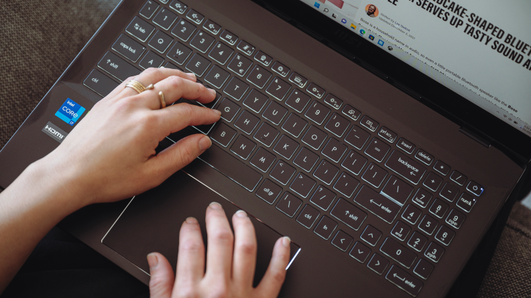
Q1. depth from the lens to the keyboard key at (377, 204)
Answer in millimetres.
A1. 315 mm or so.

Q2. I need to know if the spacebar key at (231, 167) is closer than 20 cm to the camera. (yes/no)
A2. no

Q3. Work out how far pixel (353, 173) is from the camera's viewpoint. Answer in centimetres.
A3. Estimated at 32.1 cm.

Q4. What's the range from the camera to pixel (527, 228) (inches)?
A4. 15.9 in.

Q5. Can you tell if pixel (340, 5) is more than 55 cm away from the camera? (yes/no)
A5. no

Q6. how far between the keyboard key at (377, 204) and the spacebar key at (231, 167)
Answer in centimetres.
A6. 12.1 cm

